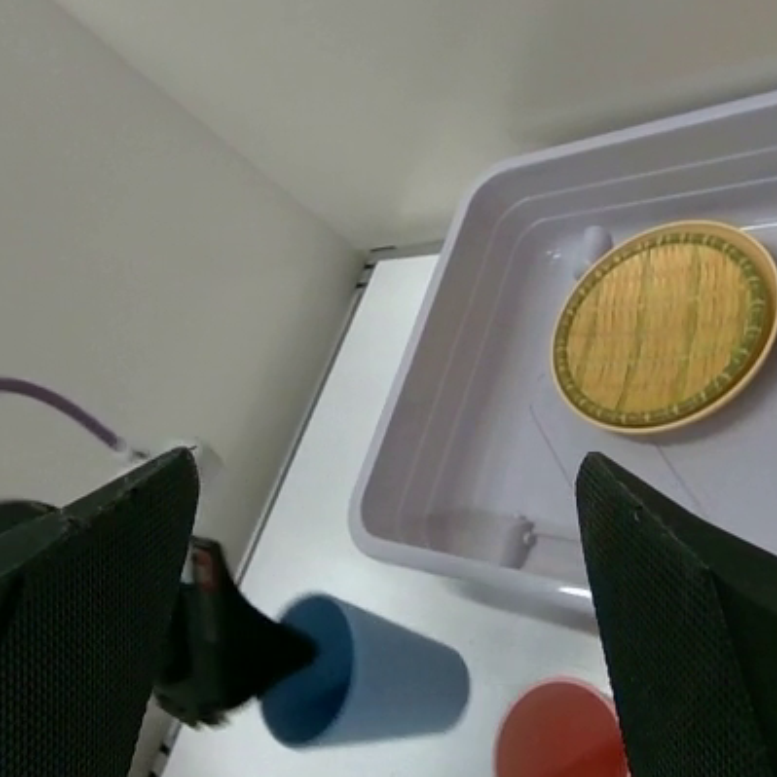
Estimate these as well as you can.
Suppose the image is cut in two down the middle and only the right piece is saved. Is the woven disc in the saved piece?
A: yes
B: no
A: yes
To keep the woven disc in view, which half of the photo should you cover, the right or left?
A: left
B: right
A: left
Looking through the back of a transparency of this image, is the pink cup seen at column 559, row 758 on the right or left of the blue cup seen at column 382, row 684?
A: left
B: right
A: left
To correct an aim that landed on the pink cup seen at column 559, row 758 when the blue cup seen at column 382, row 684 was the target, which way in the image should it move, right or left?
A: right
B: left
B: left
